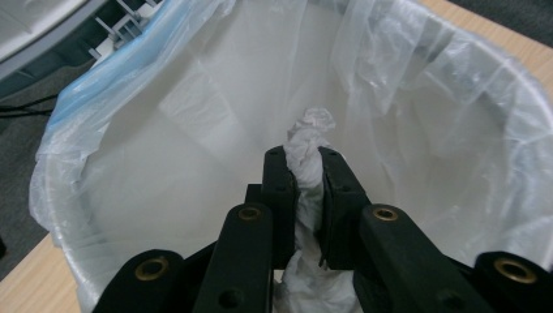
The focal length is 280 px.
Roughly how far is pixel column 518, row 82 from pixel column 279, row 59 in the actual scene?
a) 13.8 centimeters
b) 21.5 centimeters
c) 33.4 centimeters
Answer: a)
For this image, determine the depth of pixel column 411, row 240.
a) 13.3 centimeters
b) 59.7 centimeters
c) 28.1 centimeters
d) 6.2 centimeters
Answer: d)
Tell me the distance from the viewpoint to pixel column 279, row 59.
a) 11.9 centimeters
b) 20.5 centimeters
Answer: b)
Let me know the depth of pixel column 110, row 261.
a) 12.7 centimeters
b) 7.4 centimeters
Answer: a)
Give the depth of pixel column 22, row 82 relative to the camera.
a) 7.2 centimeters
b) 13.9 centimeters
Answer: b)
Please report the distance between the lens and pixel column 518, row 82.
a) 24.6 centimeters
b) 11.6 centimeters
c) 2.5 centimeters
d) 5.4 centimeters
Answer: b)
